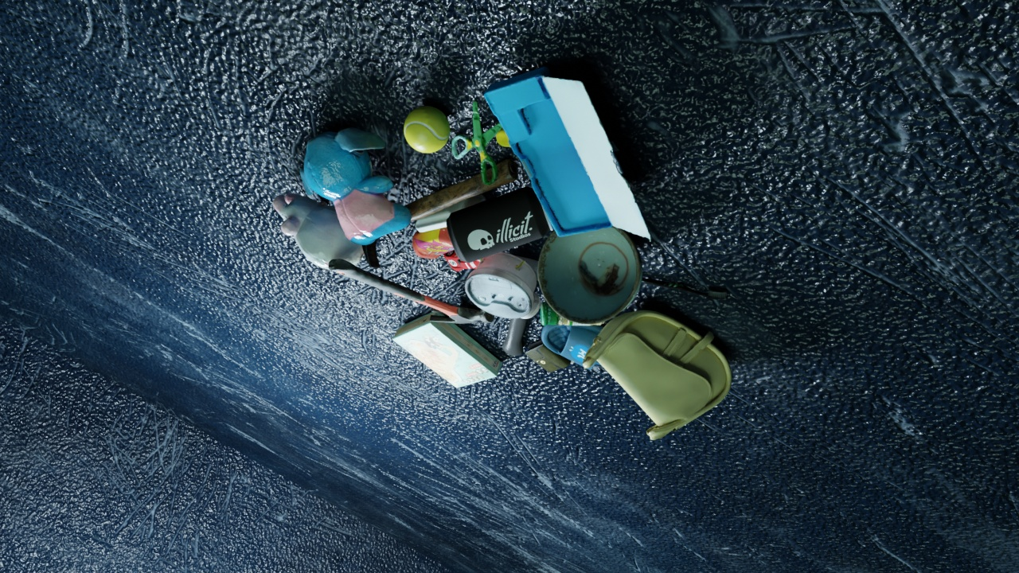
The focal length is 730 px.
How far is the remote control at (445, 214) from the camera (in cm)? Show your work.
Edges: (415, 228), (485, 199)
Physical size across the line of sight ~ 12.2 cm
Size in pixels = sqrt((485 - 415)**2 + (228 - 199)**2) = 76 px
Depth = focal length * physical size / size in pixels = 730 * 12.2 / 76 = 117.2 cm
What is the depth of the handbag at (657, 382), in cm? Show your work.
Edges: (614, 317), (704, 413)
Physical size across the line of sight ~ 21.8 cm
Size in pixels = sqrt((704 - 614)**2 + (413 - 317)**2) = 132 px
Depth = focal length * physical size / size in pixels = 730 * 21.8 / 132 = 120.6 cm
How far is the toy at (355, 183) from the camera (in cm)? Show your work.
Edges: (327, 133), (368, 244)
Physical size across the line of sight ~ 19.0 cm
Size in pixels = sqrt((368 - 327)**2 + (244 - 133)**2) = 118 px
Depth = focal length * physical size / size in pixels = 730 * 19.0 / 118 = 117.5 cm
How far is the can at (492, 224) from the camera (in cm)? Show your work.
Edges: (451, 240), (543, 209)
Physical size across the line of sight ~ 14.5 cm
Size in pixels = sqrt((543 - 451)**2 + (240 - 209)**2) = 97 px
Depth = focal length * physical size / size in pixels = 730 * 14.5 / 97 = 109.1 cm
